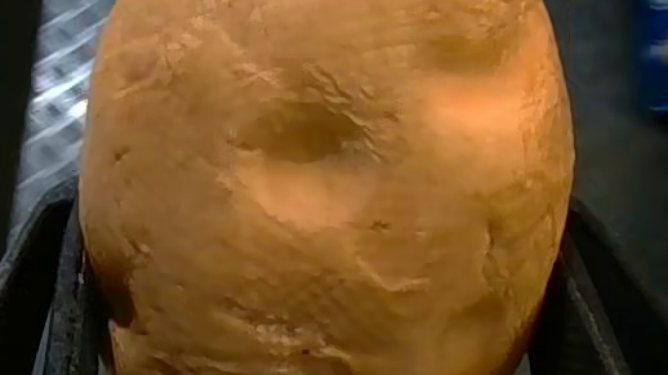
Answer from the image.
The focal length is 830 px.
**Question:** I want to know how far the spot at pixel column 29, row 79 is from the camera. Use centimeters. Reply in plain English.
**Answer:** By my estimate, the spot at pixel column 29, row 79 is 27.3 cm from the camera.

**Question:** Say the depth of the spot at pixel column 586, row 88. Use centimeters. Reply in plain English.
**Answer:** Looking through the camera, the spot at pixel column 586, row 88 is about 28.3 cm away.

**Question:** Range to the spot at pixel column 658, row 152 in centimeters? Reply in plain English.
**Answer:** The distance from the camera to the spot at pixel column 658, row 152 is 27.4 cm.

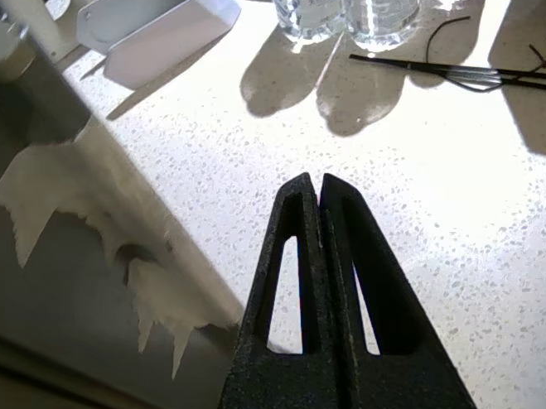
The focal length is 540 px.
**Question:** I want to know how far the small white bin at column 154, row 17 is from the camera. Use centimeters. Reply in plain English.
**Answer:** By my estimate, the small white bin at column 154, row 17 is 56.0 cm from the camera.

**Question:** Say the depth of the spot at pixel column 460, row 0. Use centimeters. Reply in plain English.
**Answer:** Looking through the camera, the spot at pixel column 460, row 0 is about 50.9 cm away.

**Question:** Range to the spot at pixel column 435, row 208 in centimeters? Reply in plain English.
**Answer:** The distance from the camera to the spot at pixel column 435, row 208 is 41.8 cm.

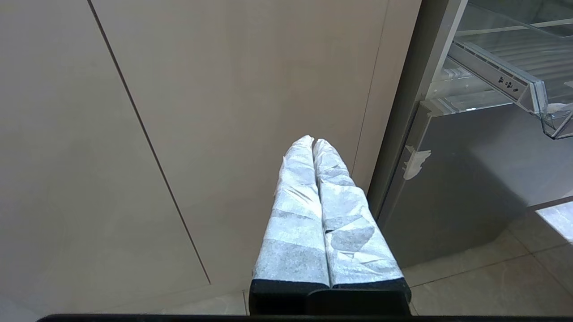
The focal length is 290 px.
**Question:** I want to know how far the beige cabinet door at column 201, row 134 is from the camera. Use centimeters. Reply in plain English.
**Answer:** By my estimate, the beige cabinet door at column 201, row 134 is 57.6 cm from the camera.

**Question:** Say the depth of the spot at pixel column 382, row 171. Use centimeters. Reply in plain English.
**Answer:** Looking through the camera, the spot at pixel column 382, row 171 is about 80.1 cm away.

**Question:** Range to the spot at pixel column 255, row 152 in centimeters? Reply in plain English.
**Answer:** The distance from the camera to the spot at pixel column 255, row 152 is 64.5 cm.

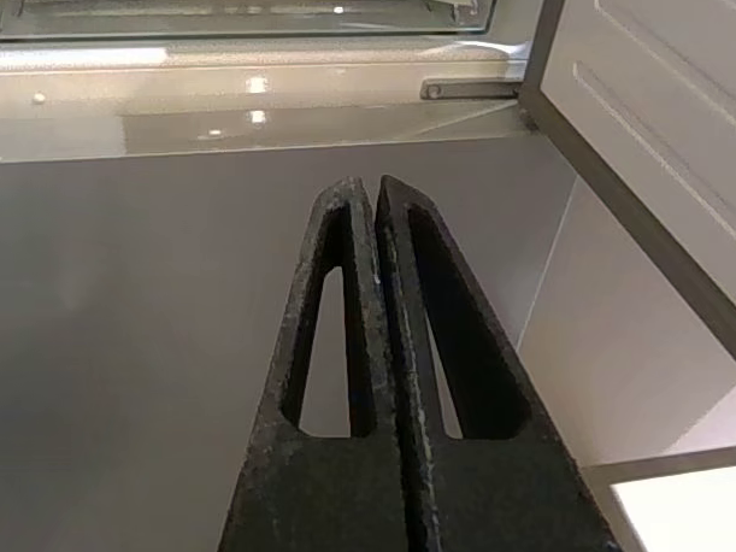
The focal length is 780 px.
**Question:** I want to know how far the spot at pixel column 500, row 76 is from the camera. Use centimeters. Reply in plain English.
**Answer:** By my estimate, the spot at pixel column 500, row 76 is 69.2 cm from the camera.

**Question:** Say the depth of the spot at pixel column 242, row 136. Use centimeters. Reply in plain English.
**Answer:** Looking through the camera, the spot at pixel column 242, row 136 is about 61.3 cm away.

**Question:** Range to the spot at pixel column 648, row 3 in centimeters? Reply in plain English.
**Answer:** The distance from the camera to the spot at pixel column 648, row 3 is 48.3 cm.

